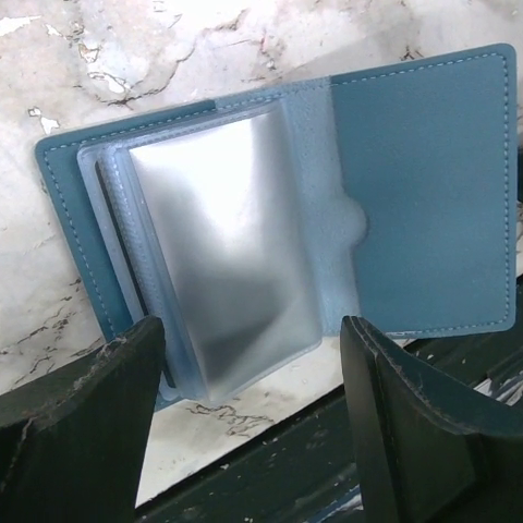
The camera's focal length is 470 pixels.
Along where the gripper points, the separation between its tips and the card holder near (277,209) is 4 cm.
